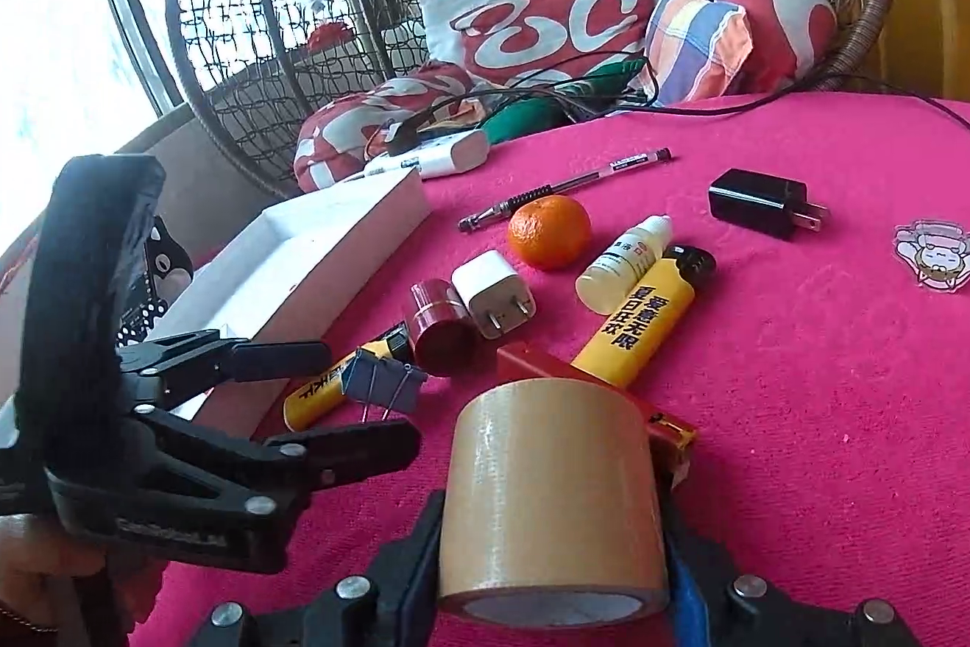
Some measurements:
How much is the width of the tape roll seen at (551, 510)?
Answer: Something like 4.7 cm.
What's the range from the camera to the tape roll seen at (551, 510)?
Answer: I'd estimate 8.4 cm.
